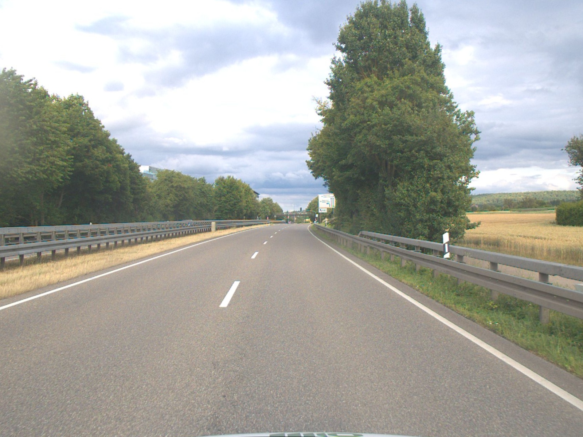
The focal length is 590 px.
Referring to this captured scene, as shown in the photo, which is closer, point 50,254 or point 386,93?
point 50,254

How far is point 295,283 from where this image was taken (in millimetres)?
13372

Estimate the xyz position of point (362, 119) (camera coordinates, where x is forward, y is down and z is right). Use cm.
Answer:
(2859, -458, 345)

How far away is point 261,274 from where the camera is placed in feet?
50.9

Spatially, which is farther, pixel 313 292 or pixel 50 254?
pixel 50 254

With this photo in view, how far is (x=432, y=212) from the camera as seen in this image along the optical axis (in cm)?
2513

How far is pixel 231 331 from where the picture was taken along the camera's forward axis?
7823 mm

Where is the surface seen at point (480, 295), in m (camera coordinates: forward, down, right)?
(11.16, 1.39, 3.57)

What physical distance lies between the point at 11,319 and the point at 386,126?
19.8m

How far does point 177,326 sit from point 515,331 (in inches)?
185

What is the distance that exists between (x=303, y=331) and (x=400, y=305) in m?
2.97

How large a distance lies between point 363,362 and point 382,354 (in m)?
0.48

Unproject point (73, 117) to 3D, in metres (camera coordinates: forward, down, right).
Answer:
(53.11, -8.72, -19.76)

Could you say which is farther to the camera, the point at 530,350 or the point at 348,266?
the point at 348,266

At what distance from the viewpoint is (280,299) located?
428 inches

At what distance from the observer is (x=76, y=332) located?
25.5 feet

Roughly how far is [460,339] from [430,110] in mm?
21324

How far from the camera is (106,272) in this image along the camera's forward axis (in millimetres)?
15675

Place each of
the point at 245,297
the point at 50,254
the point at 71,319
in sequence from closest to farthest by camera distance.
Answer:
the point at 71,319 < the point at 245,297 < the point at 50,254

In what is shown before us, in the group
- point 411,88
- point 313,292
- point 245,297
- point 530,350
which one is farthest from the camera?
point 411,88

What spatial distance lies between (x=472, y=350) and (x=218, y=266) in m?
12.0

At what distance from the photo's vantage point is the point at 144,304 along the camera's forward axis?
33.1 feet

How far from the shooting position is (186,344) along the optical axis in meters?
7.05
